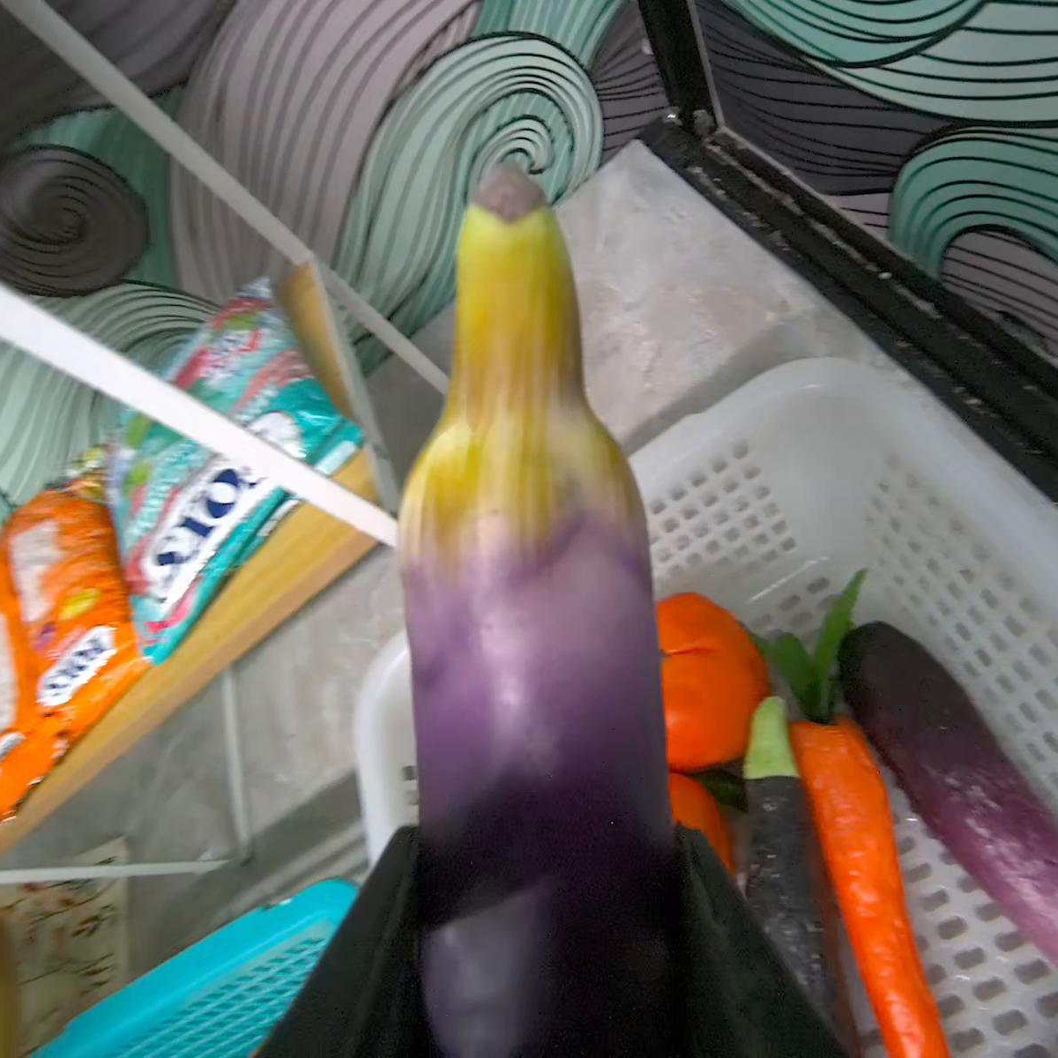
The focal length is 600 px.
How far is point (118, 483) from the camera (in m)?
0.290
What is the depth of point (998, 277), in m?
0.340
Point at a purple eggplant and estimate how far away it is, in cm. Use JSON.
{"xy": [525, 642], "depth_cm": 7.4}
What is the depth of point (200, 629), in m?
0.259
